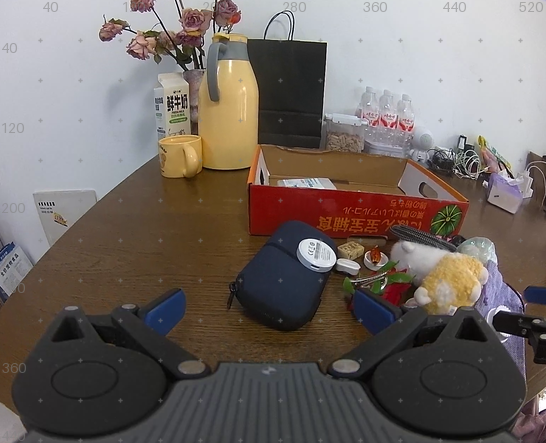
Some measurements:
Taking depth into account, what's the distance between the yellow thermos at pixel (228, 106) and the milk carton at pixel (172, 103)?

172 mm

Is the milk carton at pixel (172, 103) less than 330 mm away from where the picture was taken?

no

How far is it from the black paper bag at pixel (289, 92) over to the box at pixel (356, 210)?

450 mm

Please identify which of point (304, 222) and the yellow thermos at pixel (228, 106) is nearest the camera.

point (304, 222)

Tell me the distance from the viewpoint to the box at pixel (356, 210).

322 mm

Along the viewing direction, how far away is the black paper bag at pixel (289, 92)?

631 mm

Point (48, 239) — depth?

961 mm

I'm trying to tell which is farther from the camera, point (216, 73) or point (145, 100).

point (145, 100)

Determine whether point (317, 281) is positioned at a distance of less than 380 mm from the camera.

yes

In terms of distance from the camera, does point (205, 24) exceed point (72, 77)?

no

